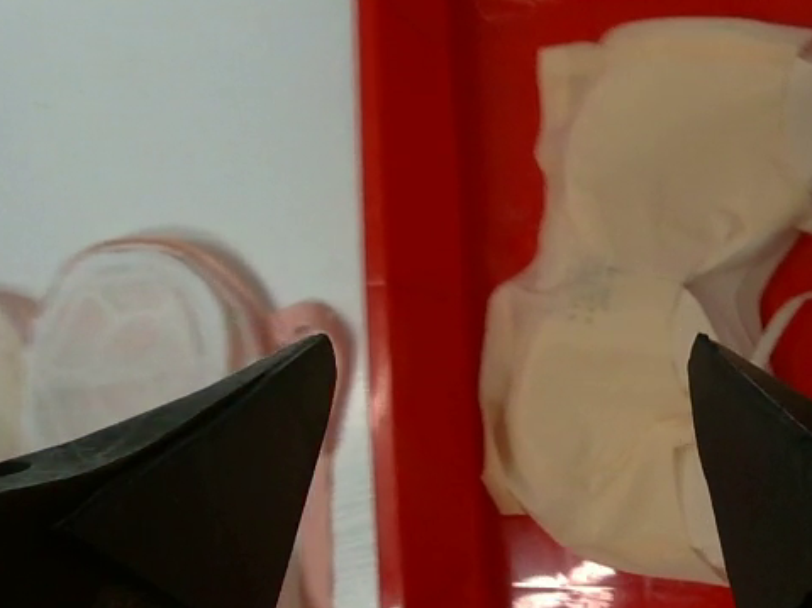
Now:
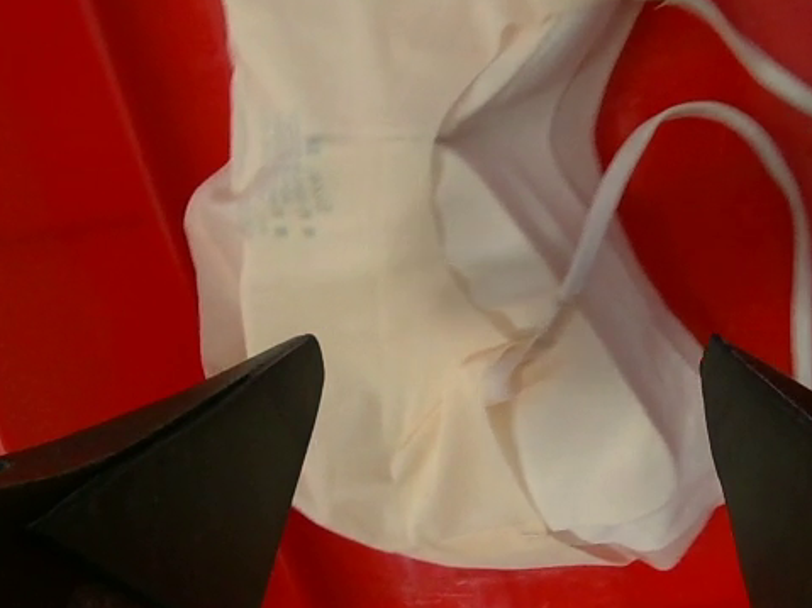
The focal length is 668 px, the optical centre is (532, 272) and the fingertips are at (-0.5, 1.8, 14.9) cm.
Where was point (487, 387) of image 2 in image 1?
[674, 437]
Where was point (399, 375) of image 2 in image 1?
[613, 420]
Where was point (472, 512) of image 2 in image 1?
[642, 523]
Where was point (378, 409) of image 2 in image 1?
[592, 440]
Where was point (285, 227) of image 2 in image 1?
[575, 315]
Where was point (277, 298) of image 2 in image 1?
[552, 356]
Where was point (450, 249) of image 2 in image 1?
[672, 349]
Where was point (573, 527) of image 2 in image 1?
[708, 546]
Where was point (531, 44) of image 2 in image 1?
[741, 244]
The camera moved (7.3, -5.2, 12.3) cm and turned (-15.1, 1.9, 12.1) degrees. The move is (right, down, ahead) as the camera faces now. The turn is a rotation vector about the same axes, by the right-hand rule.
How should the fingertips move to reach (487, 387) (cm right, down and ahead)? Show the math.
Match in image 1: (674, 437)
Lens distortion: small
Corrected for the turn = (674, 437) rotated by (15.1, -1.9, -12.1) degrees = (660, 229)
Shift in x = 660 - 487 = 173 px
Pixels from centre = 660 - 532 = 128 px
Depth = (focal length * move right - pixels from centre * move ahead) / shift = (668 * 7.3 - 128 * 12.3) / 173 = (4876.4 - 1574.4) / 173 = 3302 / 173 = 19.1 cm
Right of the camera = (x - centre x) * depth / focal length = (487 - 532) * 19.1 / 668 = -1.3 cm
Down from the camera = (y - centre y) * depth / focal length = (387 - 272) * 19.1 / 668 = 3.3 cm
Offset = (right, down, depth) - fingertips = (-1.3, 3.3, 19.1) - (-0.5, 1.8, 14.9) = (-0.8, 1.5, 4.2) cm
If I closed now, would that point be between the fingertips? no
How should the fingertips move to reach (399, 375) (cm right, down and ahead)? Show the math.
Match in image 1: (613, 420)
Lens distortion: small
Corrected for the turn = (613, 420) rotated by (15.1, -1.9, -12.1) degrees = (599, 225)
Shift in x = 599 - 399 = 200 px
Pixels from centre = 599 - 532 = 67 px
Depth = (focal length * move right - pixels from centre * move ahead) / shift = (668 * 7.3 - 67 * 12.3) / 200 = (4876.4 - 824.1) / 200 = 4052.3 / 200 = 20.3 cm
Right of the camera = (x - centre x) * depth / focal length = (399 - 532) * 20.3 / 668 = -4.0 cm
Down from the camera = (y - centre y) * depth / focal length = (375 - 272) * 20.3 / 668 = 3.1 cm
Offset = (right, down, depth) - fingertips = (-4.0, 3.1, 20.3) - (-0.5, 1.8, 14.9) = (-3.5, 1.3, 5.4) cm
If I closed now, would that point be between the fingertips? no
